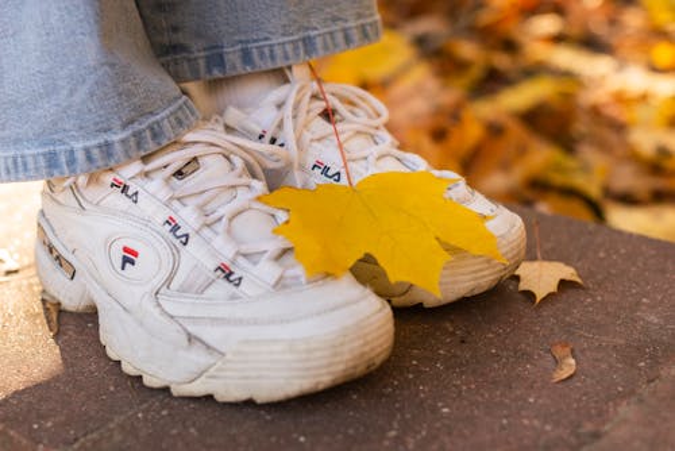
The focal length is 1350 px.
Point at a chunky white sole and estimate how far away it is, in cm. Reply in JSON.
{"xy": [208, 363], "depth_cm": 82.8}
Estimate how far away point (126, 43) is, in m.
0.872
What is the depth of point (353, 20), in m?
1.015
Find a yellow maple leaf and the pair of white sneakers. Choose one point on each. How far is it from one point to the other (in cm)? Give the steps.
Yellow maple leaf: at (381, 226), depth ≈ 87.1 cm
Pair of white sneakers: at (231, 258), depth ≈ 84.6 cm
Difference in the image plane ≈ 9.7 cm
Depth difference = 87.1 − 84.6 = 2.5 cm
Distance = √(difference in the image plane² + depth difference²) = √(9.7² + 2.5²) = 10.0 cm
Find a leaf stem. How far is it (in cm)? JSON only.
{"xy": [332, 123], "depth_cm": 95.8}
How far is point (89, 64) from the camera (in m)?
0.844
